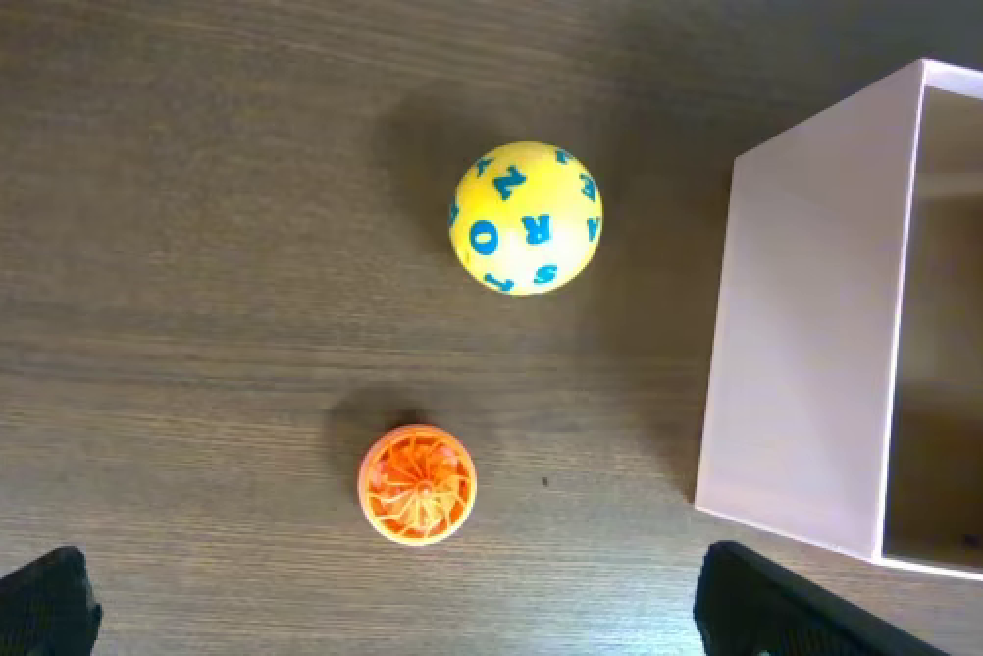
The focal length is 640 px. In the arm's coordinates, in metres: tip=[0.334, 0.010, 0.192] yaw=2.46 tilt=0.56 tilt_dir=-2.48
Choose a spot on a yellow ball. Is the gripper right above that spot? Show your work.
Yellow ball: at (524, 217)
Going straight down, the gripper lands at: (339, 463)
Offset right in the picture ≈ 0.069 m
Offset up in the picture ≈ 0.102 m
Picture right, in the arm's axes = (cos(yaw), sin(yaw)) = (cos(2.46), sin(2.46)) = (-0.777, 0.630)
Picture up, in the arm's axes = (-sin(yaw), cos(yaw)) = (-0.630, -0.777)
Move = offset right · picture right + offset up · picture up = 0.069 · (-0.777, 0.630) + 0.102 · (-0.630, -0.777) = (-0.118, -0.036) m
Goal = tip + move = (0.334, 0.010) + (-0.118, -0.036) = (0.216, -0.026) m
Length of the move = √((-0.118)² + (-0.036)²) = 0.123 m
Lined up (within 0.02 m)? 0.123 ≥ 0.02, so no
